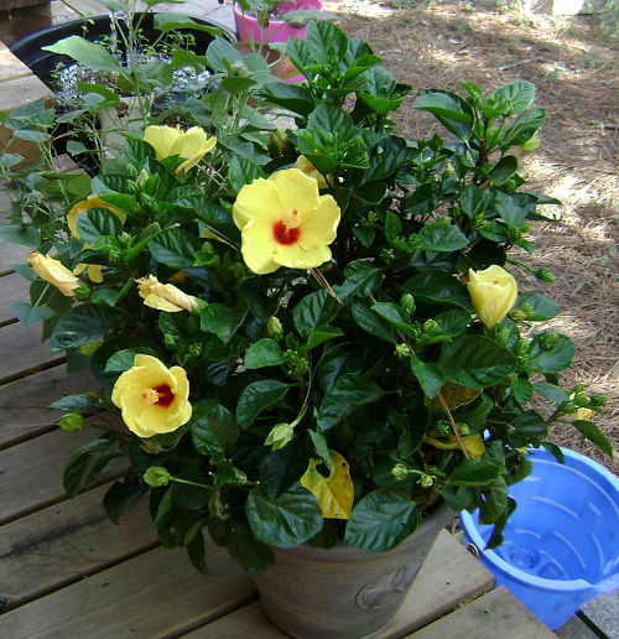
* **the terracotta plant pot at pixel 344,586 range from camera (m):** 1.41
